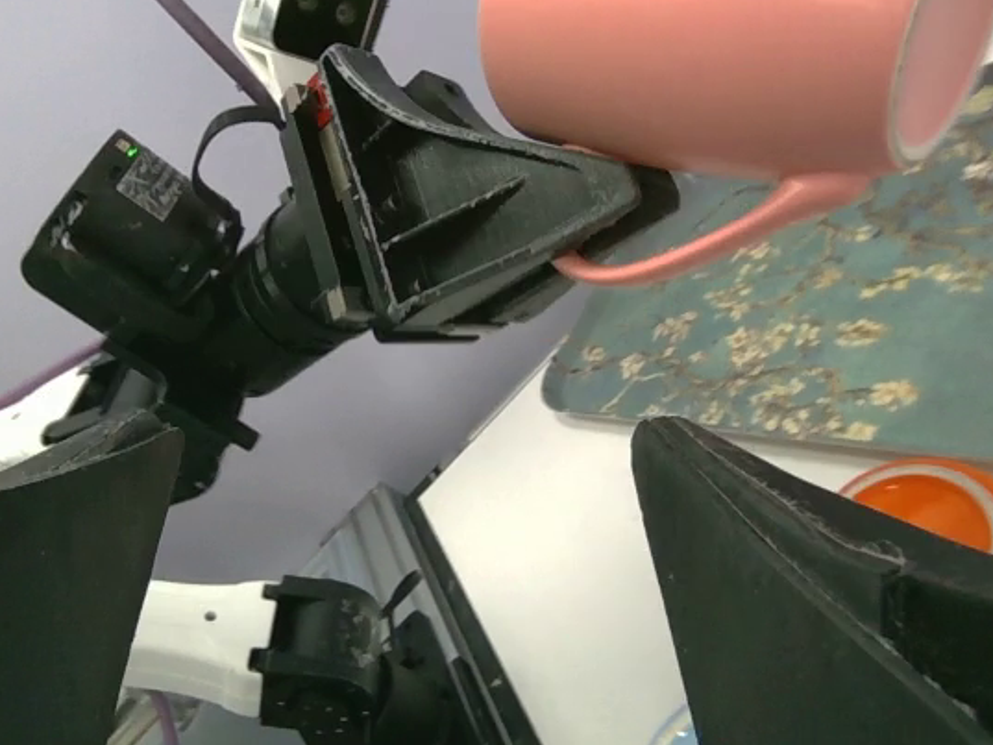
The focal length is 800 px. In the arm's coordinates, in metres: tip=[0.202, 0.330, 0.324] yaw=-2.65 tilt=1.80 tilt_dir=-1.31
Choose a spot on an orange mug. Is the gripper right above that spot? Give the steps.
Orange mug: at (958, 500)
Where the gripper would land: below the picture
Gap right in the picture ≈ 0.070 m
Gap up in the picture ≈ 0.111 m
Picture right, in the arm's axes = (cos(yaw), sin(yaw)) = (cos(-2.65), sin(-2.65)) = (-0.882, -0.472)
Picture up, in the arm's axes = (-sin(yaw), cos(yaw)) = (0.472, -0.882)
Move = gap right × picture right + gap up × picture up = 0.070 × (-0.882, -0.472) + 0.111 × (0.472, -0.882) = (-0.009, -0.131) m
Goal = tip + move = (0.202, 0.330) + (-0.009, -0.131) = (0.193, 0.199) m
Distance to move = √((-0.009)² + (-0.131)²) = 0.131 m
Lined up (within 0.02 m)? 0.131 ≥ 0.02, so no
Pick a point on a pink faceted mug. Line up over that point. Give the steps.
Pink faceted mug: at (735, 34)
Where the gripper would land: below the picture
Gap right in the picture ≈ 0.093 m
Gap up in the picture ≈ 0.060 m
Picture right, in the arm's axes = (cos(yaw), sin(yaw)) = (cos(-2.65), sin(-2.65)) = (-0.882, -0.472)
Picture up, in the arm's axes = (-sin(yaw), cos(yaw)) = (0.472, -0.882)
Move = gap right × picture right + gap up × picture up = 0.093 × (-0.882, -0.472) + 0.060 × (0.472, -0.882) = (-0.054, -0.097) m
Goal = tip + move = (0.202, 0.330) + (-0.054, -0.097) = (0.148, 0.233) m
Distance to move = √((-0.054)² + (-0.097)²) = 0.111 m
Lined up before the move (within 0.02 m)? 0.111 ≥ 0.02, so no
